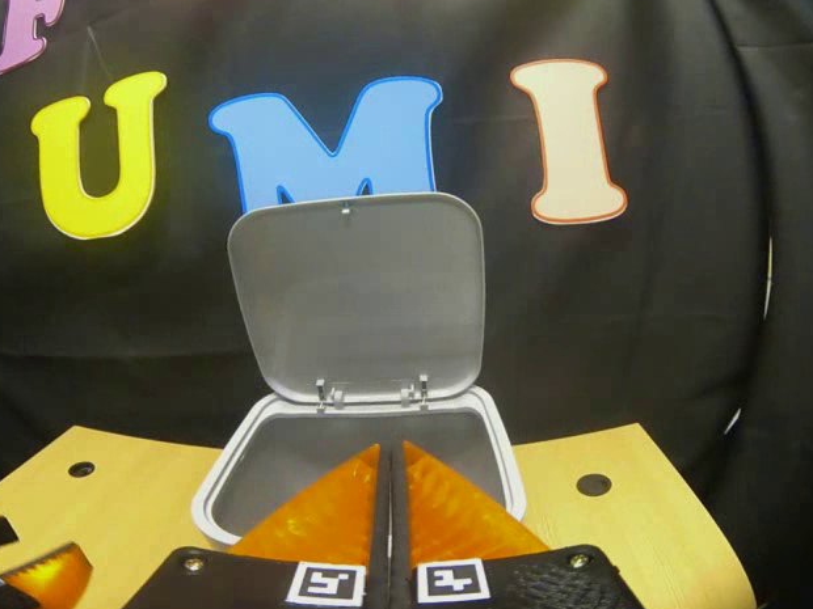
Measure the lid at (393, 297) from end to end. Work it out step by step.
True size ~ 19.8 cm
Edges: (241, 306), (483, 292)
Size in the image = sqrt((483 - 241)**2 + (306 - 292)**2) = 242 px
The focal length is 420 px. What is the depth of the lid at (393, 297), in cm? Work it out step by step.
Depth = focal length * true size / size in the image = 420 * 19.8 / 242 = 34.4 cm
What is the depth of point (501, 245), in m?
0.621
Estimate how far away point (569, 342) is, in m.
0.651
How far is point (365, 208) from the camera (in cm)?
30.0
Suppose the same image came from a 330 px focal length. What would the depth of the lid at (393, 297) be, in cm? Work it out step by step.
Depth = focal length * true size / size in the image = 330 * 19.8 / 242 = 27.0 cm
